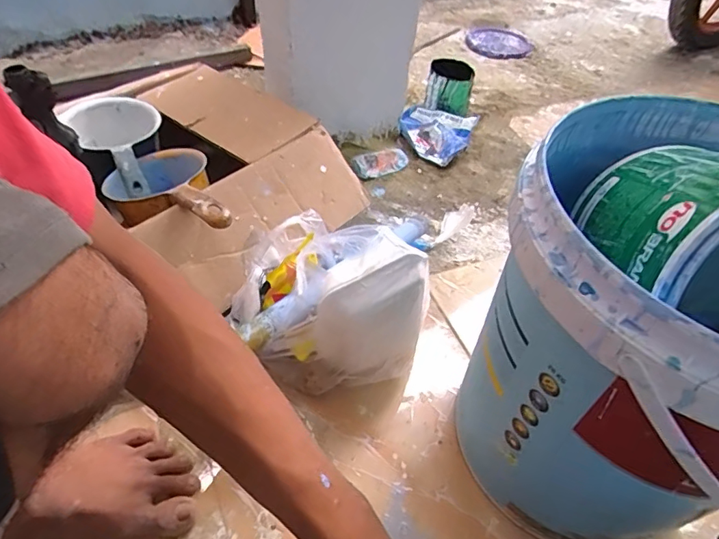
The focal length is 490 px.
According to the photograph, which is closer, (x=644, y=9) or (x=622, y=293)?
(x=622, y=293)

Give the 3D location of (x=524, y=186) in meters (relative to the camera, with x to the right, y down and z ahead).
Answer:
(0.127, -0.064, 0.380)

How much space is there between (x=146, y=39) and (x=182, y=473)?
1.210 meters

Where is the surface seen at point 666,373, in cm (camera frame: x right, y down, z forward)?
(17.5, 5.9, 28.0)

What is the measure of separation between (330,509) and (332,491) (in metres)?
0.012

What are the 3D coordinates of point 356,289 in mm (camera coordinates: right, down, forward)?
(-4, 21, 513)

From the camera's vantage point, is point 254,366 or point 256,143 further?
point 256,143

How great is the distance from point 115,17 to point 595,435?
1444 millimetres

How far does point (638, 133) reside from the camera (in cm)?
47.4

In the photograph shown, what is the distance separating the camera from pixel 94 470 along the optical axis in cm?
50.9

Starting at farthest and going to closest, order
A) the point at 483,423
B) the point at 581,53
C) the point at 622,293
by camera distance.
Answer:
the point at 581,53 > the point at 483,423 > the point at 622,293

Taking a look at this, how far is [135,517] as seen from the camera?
492 mm

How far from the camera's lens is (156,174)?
750 mm

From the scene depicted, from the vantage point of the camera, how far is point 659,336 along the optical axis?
0.918 feet

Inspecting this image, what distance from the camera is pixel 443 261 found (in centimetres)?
81.5

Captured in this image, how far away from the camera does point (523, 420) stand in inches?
17.12

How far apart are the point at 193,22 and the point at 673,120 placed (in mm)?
1321

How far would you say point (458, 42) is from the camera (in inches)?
56.41

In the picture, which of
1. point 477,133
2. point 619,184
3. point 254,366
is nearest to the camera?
point 254,366

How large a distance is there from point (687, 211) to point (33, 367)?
0.362 meters

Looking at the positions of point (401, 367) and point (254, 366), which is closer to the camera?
point (254, 366)

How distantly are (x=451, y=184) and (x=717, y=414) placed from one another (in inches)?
28.51

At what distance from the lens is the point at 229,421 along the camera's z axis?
1.093ft
